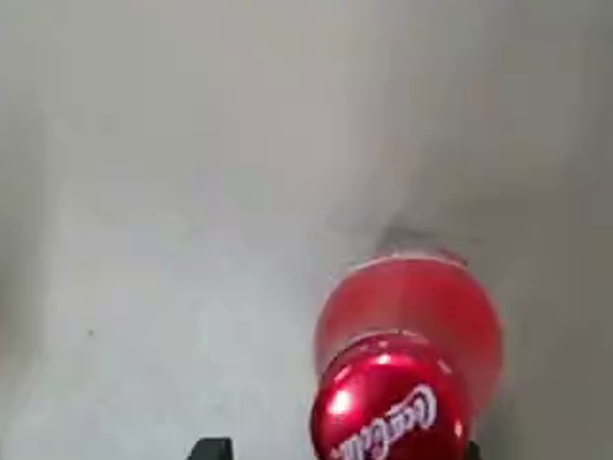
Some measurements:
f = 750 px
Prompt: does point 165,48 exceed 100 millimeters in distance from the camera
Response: Yes.

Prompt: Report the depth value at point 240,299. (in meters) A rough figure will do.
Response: Close to 0.32 meters.

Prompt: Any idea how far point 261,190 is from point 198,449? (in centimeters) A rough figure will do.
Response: Around 18 centimeters.

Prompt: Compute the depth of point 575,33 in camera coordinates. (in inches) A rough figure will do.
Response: It's about 11 inches away.

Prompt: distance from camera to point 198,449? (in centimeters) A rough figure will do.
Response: Approximately 14 centimeters.

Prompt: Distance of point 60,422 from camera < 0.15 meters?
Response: No.

